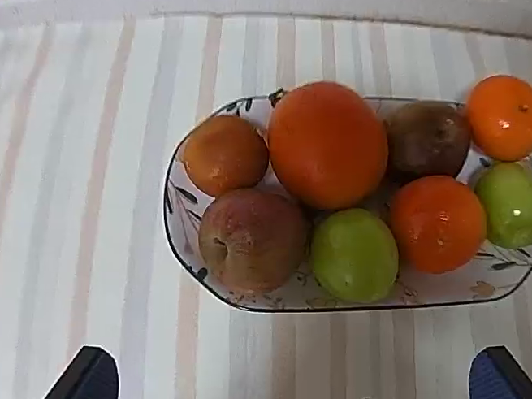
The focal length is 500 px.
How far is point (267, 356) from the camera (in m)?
0.318
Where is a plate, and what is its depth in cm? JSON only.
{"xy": [497, 271], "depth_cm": 33.2}
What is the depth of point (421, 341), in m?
0.327
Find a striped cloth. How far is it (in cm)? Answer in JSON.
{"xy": [19, 238], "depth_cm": 33.7}
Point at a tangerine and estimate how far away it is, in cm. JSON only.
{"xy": [326, 136], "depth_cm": 29.4}
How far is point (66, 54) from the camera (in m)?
0.401
